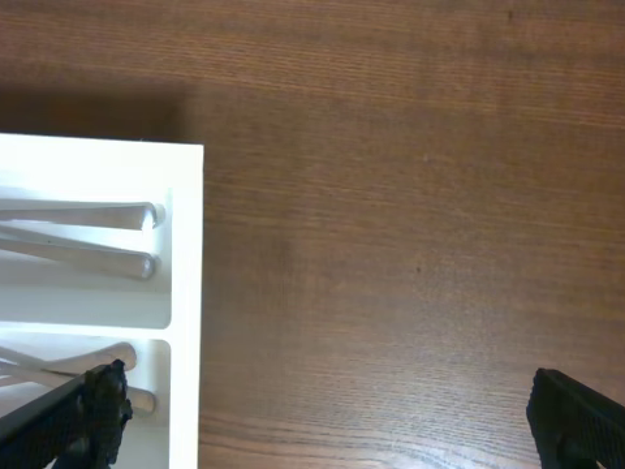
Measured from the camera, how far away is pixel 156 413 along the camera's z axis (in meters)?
0.323

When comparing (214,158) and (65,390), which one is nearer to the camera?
(65,390)

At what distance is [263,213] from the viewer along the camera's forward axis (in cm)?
31.0

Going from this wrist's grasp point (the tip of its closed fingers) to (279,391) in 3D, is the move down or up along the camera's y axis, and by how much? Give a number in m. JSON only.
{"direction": "down", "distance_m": 0.085}

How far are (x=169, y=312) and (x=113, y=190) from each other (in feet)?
0.330

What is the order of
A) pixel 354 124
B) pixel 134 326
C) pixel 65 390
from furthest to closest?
1. pixel 354 124
2. pixel 134 326
3. pixel 65 390

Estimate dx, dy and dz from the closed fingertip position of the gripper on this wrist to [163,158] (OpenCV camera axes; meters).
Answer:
(-0.094, -0.081, 0.166)

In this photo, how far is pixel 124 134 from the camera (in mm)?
308

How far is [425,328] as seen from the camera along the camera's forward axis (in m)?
0.315

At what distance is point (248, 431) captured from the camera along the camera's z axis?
32.6cm

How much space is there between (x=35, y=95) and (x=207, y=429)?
0.277 meters

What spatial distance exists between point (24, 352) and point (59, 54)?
0.727ft

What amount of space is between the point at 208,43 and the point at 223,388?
0.833ft

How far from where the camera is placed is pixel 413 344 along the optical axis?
1.039 feet

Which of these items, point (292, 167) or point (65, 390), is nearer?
point (65, 390)

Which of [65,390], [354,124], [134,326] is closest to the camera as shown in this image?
[65,390]

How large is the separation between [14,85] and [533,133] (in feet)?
1.232

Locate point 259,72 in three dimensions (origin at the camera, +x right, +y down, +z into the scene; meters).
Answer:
(-0.037, -0.116, 0.302)

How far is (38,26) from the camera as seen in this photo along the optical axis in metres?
0.302

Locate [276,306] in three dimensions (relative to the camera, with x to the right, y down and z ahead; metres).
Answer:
(-0.026, 0.054, 0.317)

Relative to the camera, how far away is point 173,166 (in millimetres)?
261

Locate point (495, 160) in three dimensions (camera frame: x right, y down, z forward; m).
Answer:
(0.134, -0.054, 0.303)

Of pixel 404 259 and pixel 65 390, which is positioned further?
pixel 404 259

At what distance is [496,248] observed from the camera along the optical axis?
30.9cm

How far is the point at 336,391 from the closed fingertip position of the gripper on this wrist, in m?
0.242

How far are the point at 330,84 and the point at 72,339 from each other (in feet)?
0.884

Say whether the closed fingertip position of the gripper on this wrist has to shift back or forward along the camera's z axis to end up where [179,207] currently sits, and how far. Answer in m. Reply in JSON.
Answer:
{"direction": "forward", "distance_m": 0.168}
